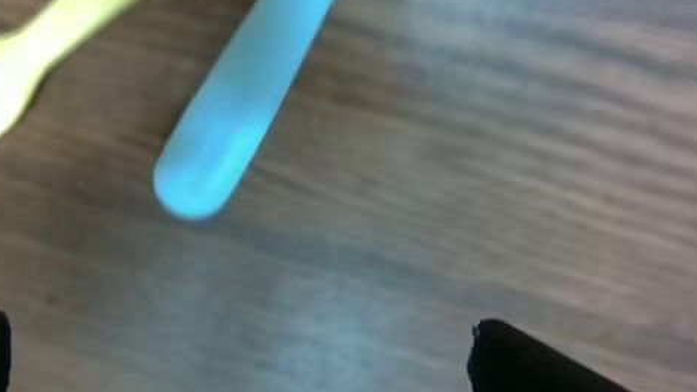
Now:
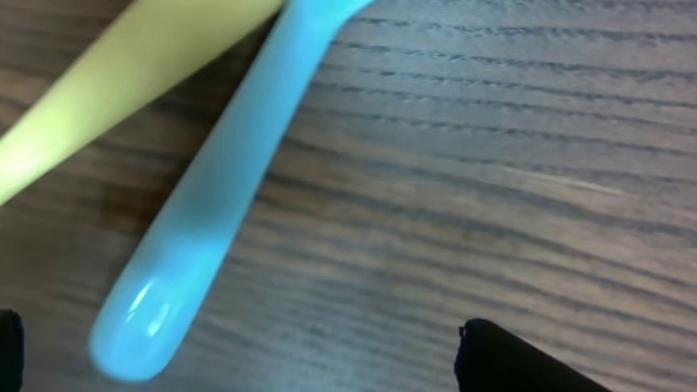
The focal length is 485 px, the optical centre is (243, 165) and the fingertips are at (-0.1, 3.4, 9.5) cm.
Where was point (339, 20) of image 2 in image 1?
out of view
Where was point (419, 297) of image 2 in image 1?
[471, 148]
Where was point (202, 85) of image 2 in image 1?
out of view
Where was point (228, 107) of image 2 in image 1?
out of view
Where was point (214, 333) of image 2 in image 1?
[268, 178]
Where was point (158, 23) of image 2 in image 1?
out of view
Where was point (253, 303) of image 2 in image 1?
[307, 149]
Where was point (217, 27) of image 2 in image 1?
out of view
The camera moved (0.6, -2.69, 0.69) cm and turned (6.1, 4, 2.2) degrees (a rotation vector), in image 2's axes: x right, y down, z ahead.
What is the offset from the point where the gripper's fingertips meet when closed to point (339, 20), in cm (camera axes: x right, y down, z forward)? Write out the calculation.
In image 1: out of view, so can't triangulate
Estimated depth ≈ 10.5 cm
Right of the camera = (x - centre x) · depth / focal length = (339 - 243) · 10.5 / 485 = 2.1 cm
Down from the camera = (y - centre y) · depth / focal length = (20 - 165) · 10.5 / 485 = -3.1 cm
From the fingertips = (right, down, depth) - fingertips = (2.1, -3.1, 10.5) - (-0.1, 3.4, 9.5) = (2.2, -6.5, 1.0) cm
Between the fingers? no
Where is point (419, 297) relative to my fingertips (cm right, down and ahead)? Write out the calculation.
In image 1: (471, 148)
Lens distortion: small
Without the rotation = (471, 148) rotated by (-6.1, -4, -2.2) degrees = (431, 192)
Parallax in y = 192 - 297 = -105 px
Pixels from centre = 192 - 165 = 27 px
Depth = (focal length · move down - pixels from centre · move ahead) / parallax = (485 · (-2.69) - 27 · 0.69) / (-105) = (-1304.65 - 18.63) / (-105) = -1323.28 / (-105) = 12.6 cm
Right of the camera = (x - centre x) · depth / focal length = (419 - 243) · 12.6 / 485 = 4.6 cm
Down from the camera = (y - centre y) · depth / focal length = (297 - 165) · 12.6 / 485 = 3.4 cm
From the fingertips = (right, down, depth) - fingertips = (4.6, 3.4, 12.6) - (-0.1, 3.4, 9.5) = (4.7, 0.0, 3.1) cm
Between the fingers? no
